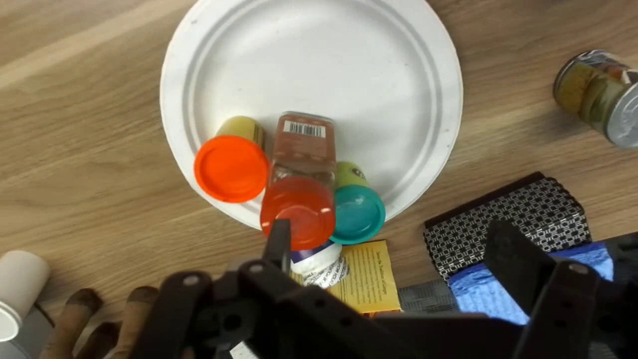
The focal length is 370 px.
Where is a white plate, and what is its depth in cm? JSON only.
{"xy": [384, 89], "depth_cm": 27.4}
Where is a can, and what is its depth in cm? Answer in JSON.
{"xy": [598, 99], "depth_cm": 23.0}
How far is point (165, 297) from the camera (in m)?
0.100
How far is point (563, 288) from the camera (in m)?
0.098
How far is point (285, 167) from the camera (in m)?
0.214
